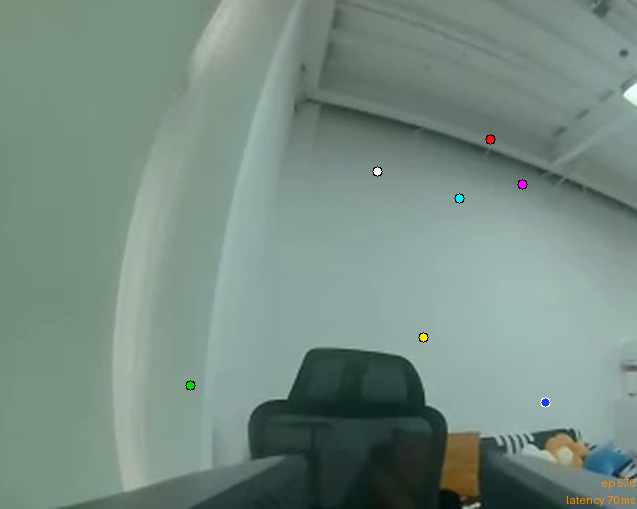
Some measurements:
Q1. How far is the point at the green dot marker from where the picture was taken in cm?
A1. 63cm

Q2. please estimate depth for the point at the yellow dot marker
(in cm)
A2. 181cm

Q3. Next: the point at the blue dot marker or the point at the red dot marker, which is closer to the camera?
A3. The point at the blue dot marker

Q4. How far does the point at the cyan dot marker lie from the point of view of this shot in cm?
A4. 214cm

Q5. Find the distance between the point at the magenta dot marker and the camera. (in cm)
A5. 227cm

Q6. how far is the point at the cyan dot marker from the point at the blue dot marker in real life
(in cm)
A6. 165cm

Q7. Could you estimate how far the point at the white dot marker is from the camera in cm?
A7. 212cm

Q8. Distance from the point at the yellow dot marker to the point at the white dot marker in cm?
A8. 114cm

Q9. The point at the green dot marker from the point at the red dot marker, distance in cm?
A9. 245cm

